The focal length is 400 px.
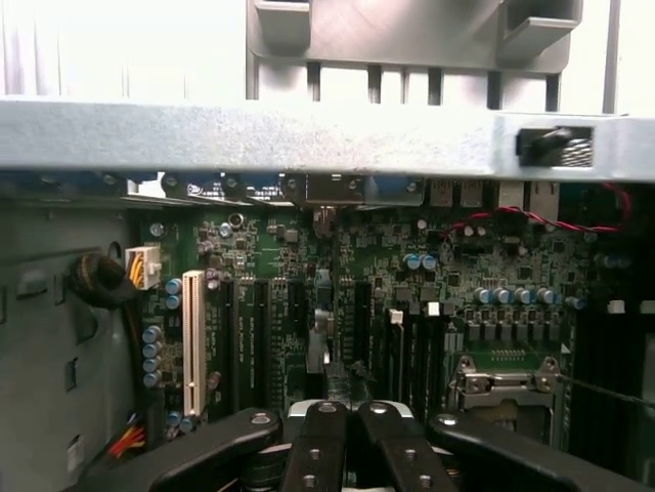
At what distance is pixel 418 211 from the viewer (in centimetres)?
24.7

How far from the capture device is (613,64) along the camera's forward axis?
0.879 ft

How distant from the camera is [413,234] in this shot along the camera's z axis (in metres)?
0.250

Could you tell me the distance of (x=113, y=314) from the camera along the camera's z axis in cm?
22.8

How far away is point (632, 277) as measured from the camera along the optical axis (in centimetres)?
25.5

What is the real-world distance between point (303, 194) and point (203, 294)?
133mm

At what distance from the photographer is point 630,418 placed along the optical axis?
26.3 cm

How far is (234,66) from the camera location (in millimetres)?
256

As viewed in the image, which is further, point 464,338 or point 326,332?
point 464,338

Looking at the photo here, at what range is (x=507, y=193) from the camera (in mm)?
221

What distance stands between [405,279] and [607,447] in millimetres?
176

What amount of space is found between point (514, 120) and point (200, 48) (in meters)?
0.223

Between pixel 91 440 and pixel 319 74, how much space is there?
249 mm

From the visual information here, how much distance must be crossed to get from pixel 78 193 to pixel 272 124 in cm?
8.3

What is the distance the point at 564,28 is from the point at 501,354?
0.642ft

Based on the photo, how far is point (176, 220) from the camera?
0.802 feet

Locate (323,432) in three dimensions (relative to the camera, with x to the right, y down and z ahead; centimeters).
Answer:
(-0.1, 4.3, 9.4)

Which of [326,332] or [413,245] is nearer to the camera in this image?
[326,332]

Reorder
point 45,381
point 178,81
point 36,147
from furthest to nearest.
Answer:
point 178,81, point 45,381, point 36,147

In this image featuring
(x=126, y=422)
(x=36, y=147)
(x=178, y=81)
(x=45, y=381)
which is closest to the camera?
(x=36, y=147)

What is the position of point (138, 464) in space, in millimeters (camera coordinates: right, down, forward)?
(-38, 43, 80)

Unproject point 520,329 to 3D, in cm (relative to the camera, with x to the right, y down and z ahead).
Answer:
(12.0, 4.9, 24.9)
